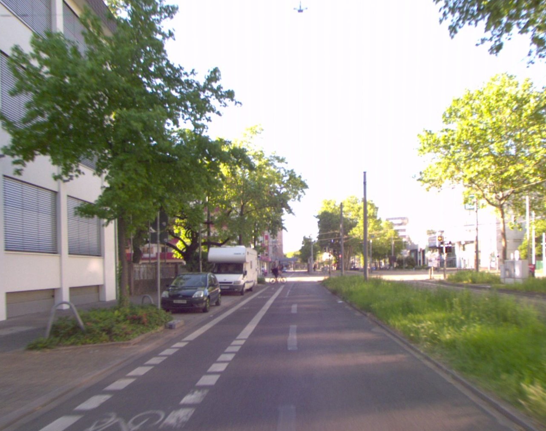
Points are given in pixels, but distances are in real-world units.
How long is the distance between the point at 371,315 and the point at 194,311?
603 centimetres

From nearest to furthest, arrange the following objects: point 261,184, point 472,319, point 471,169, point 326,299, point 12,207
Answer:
point 472,319 → point 12,207 → point 326,299 → point 471,169 → point 261,184

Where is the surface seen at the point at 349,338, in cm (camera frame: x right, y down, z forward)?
(174, 277, 830)

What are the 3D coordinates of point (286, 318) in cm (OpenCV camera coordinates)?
(47, 335, 1222)

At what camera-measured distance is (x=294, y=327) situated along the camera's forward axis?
10.1 m

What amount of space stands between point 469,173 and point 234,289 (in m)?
16.8

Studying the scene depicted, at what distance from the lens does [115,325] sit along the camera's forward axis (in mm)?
8919

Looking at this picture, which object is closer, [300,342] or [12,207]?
[300,342]

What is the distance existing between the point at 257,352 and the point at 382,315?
4.08 m

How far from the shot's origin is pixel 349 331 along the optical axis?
9.31m

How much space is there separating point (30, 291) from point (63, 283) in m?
1.65

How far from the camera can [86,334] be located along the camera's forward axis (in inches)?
315

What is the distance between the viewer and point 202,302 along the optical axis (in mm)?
13491

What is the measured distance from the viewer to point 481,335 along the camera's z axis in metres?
6.33

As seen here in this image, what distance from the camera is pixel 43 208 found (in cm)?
1405

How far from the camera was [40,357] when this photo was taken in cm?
730

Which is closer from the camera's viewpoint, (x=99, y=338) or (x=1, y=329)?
(x=99, y=338)

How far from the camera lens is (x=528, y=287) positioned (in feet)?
58.7

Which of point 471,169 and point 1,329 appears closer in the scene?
point 1,329

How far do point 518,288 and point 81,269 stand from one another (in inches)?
809

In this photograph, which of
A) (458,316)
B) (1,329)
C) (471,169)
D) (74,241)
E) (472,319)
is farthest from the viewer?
(471,169)

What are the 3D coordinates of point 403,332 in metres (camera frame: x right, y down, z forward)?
(2.79, 2.50, 7.86)

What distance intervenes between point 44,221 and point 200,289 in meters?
5.80
